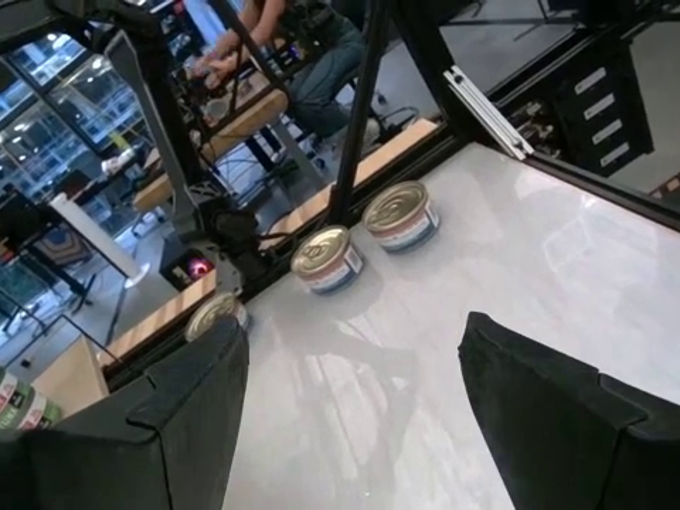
Determine whether the gold-lidded tin seen at (398, 217) is within 90 cm of the end-effector fingertips. Format: JSON
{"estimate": true}
